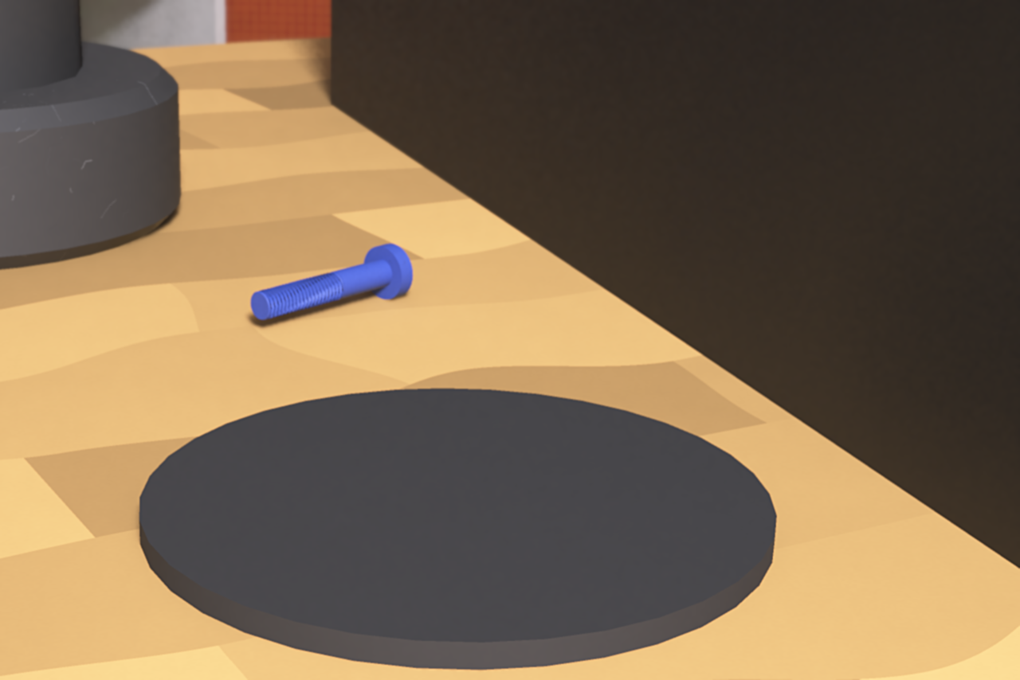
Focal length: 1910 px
What's the camera depth reading for the coaster at column 457, row 528 (cm)?
Answer:
28.0
distance camera the spot at pixel column 469, row 312
I need it in cm.
Answer:
39.4
Straight-line distance, the bolt at column 372, row 275 to the coaster at column 457, row 528 (cm)?
Answer:
12.1
